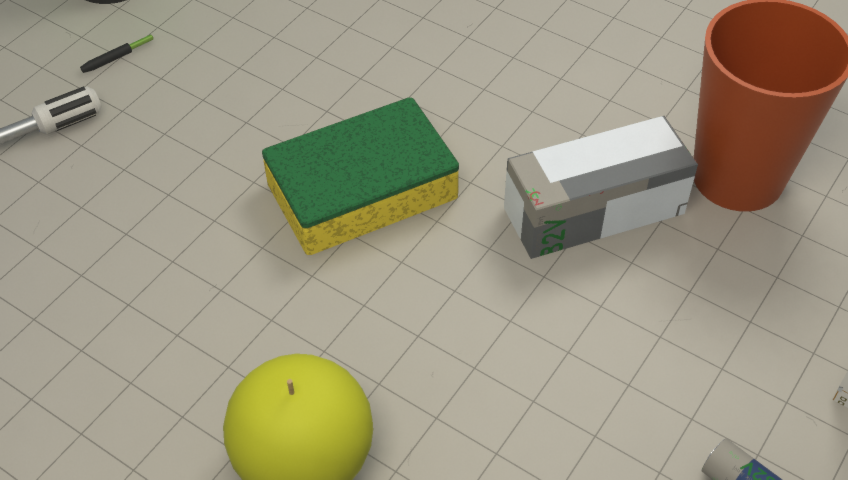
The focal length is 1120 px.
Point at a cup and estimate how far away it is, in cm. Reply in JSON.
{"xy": [755, 120], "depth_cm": 60.9}
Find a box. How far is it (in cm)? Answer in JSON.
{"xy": [598, 186], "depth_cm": 63.2}
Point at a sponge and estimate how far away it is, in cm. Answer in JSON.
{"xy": [360, 174], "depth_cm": 65.8}
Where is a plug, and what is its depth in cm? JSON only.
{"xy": [113, 54], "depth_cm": 76.3}
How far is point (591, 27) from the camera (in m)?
0.79
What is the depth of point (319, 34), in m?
0.78
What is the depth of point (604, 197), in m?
0.64
